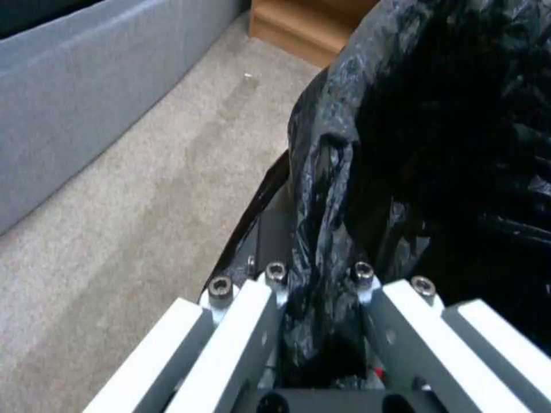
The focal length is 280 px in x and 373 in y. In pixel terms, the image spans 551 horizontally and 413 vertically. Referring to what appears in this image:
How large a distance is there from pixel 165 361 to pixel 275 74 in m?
0.84

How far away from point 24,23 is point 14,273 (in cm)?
26.1

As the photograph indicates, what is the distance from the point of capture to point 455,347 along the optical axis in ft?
0.22

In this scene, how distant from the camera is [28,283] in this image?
1.293ft

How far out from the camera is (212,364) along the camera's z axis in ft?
0.22

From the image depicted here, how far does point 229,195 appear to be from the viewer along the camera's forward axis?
559 millimetres

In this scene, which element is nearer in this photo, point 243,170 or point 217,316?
point 217,316

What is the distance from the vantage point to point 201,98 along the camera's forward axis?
70.2cm

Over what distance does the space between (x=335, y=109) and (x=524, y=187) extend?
0.15 metres

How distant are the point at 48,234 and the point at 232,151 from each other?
0.34 m

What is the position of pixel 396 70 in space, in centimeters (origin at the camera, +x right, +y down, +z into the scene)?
(5.9, -4.9, 13.6)

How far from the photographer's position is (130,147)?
0.57 meters

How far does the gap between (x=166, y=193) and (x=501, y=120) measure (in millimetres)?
496

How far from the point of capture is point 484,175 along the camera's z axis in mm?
184

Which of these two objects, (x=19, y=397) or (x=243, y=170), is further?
(x=243, y=170)

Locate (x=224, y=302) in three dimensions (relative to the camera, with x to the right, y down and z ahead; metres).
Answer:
(-0.017, 0.024, 0.092)

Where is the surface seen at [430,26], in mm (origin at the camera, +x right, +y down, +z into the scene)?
(78, -68, 141)

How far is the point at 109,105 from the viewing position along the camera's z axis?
52.3 centimetres

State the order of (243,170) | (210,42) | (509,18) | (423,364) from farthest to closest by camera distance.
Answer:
(210,42) → (243,170) → (509,18) → (423,364)

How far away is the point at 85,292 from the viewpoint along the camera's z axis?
404mm

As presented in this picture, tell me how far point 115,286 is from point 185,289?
0.332ft

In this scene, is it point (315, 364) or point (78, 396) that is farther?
point (78, 396)

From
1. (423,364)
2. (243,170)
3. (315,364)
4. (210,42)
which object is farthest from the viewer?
(210,42)
